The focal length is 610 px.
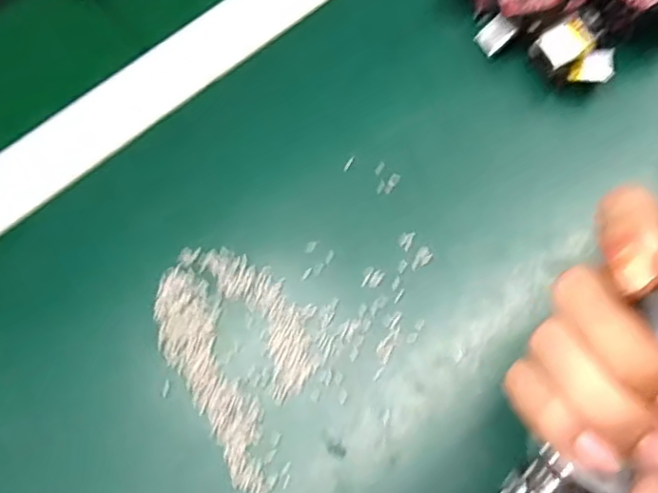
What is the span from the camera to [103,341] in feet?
1.08

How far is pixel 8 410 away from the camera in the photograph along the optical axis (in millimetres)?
301

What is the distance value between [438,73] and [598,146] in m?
0.09

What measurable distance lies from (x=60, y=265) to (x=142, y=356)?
0.210 ft

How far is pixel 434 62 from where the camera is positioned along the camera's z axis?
0.34 meters

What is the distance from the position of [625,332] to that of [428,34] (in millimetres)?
229

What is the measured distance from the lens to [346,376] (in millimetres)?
285

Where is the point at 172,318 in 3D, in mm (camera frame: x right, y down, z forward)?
(-74, 35, 303)

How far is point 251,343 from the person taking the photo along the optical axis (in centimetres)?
29.5

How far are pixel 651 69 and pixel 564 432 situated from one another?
24.1 centimetres

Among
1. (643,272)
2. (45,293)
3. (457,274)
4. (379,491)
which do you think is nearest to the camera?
(643,272)

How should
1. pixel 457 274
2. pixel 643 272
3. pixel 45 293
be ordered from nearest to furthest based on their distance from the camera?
pixel 643 272
pixel 457 274
pixel 45 293

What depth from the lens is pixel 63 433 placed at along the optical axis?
0.31 m

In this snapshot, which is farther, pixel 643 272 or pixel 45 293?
pixel 45 293

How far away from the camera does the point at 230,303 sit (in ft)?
0.99

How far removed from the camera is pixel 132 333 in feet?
1.10

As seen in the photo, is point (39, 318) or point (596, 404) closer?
point (596, 404)

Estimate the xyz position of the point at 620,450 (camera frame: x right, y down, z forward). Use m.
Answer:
(0.080, 0.056, 0.160)

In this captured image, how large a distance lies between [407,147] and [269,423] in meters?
0.15

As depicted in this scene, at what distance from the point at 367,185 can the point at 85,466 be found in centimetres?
19.4

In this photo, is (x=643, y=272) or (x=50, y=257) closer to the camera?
(x=643, y=272)

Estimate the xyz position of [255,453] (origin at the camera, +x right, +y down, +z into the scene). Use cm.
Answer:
(-3.2, 9.3, 27.8)

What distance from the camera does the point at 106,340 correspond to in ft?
1.08
